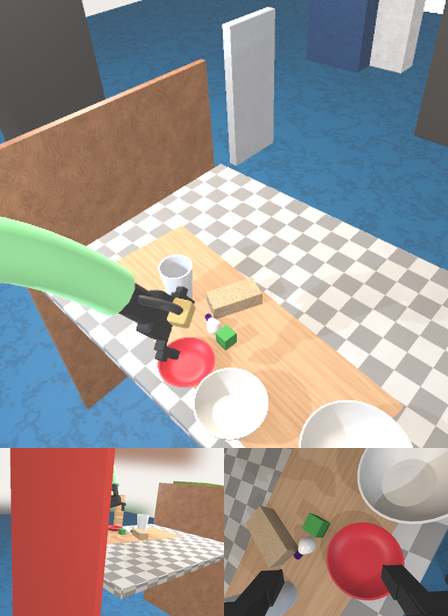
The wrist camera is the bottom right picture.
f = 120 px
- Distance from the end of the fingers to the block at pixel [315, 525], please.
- 11.1 cm away.
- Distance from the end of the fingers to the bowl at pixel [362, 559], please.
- 10.4 cm away.
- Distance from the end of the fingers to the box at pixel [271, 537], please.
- 17.1 cm away.
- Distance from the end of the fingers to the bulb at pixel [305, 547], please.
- 11.4 cm away.
